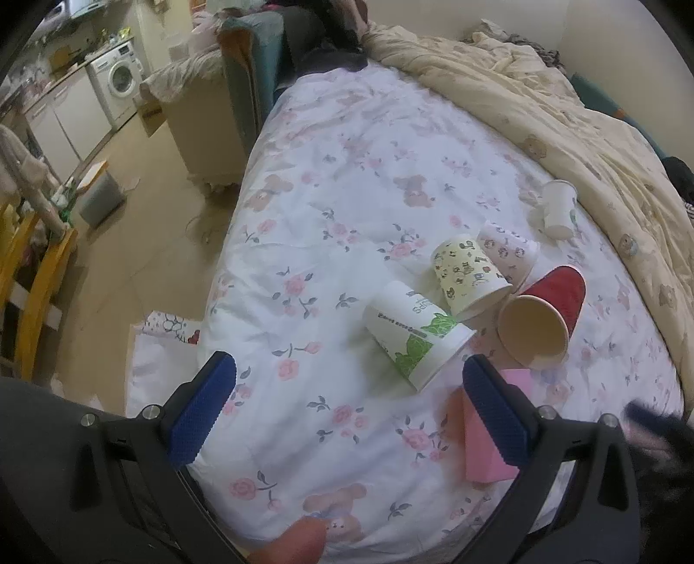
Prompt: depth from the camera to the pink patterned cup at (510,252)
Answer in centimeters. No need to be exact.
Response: About 25cm.

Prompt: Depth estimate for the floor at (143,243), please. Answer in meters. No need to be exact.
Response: Somewhere near 0.85m.

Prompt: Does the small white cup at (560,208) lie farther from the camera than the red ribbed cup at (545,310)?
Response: Yes

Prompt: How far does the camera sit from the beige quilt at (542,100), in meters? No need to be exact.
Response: 0.53m or so.

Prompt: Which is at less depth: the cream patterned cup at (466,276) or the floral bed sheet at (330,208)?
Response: Going with the cream patterned cup.

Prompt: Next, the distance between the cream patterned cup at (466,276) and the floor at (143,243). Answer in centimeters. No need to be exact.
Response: Best guess: 114cm.

